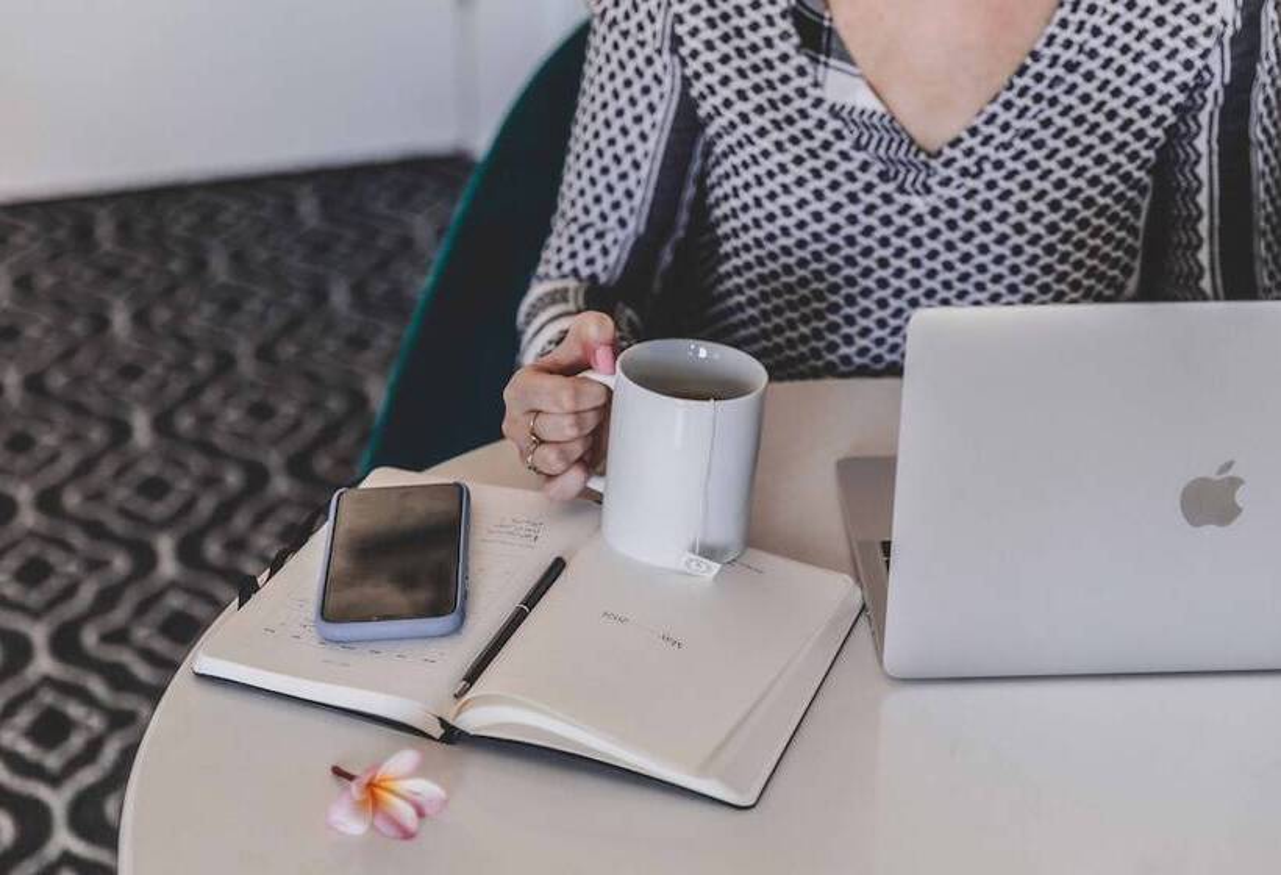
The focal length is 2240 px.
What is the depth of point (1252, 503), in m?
1.124
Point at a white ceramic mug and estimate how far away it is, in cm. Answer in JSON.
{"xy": [681, 452], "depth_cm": 118.6}
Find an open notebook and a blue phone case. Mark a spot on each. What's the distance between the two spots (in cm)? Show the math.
Open notebook: at (574, 652), depth ~ 115.7 cm
Blue phone case: at (396, 625), depth ~ 116.5 cm
Offset across the image ~ 9.4 cm
Depth offset = 116.5 - 115.7 = 0.8 cm
Distance = sqrt(offset across the image**2 + depth offset**2) = sqrt(9.4**2 + 0.8**2) = 9.4 cm
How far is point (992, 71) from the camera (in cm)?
155.8
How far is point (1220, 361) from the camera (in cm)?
109.0
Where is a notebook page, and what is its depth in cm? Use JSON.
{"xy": [408, 661], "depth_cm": 115.7}
